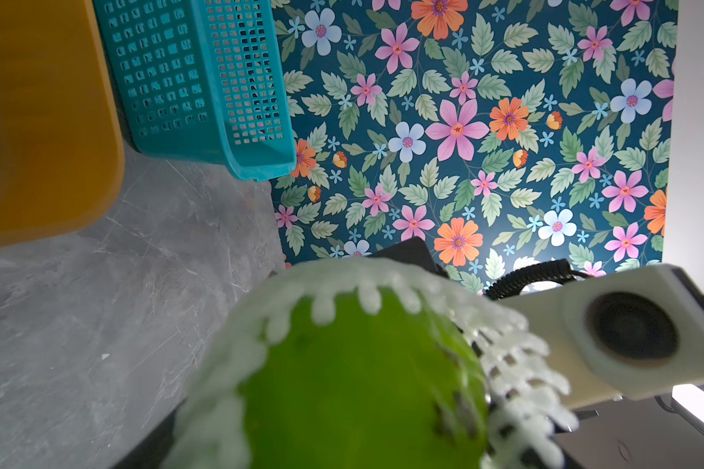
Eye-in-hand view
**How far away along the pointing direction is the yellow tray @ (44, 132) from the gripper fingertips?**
approx. 106 mm

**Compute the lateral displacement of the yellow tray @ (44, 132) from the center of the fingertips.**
left 181 mm

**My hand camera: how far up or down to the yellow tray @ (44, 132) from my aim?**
up 58 mm

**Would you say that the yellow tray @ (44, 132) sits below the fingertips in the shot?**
no

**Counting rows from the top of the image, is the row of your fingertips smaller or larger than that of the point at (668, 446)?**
smaller

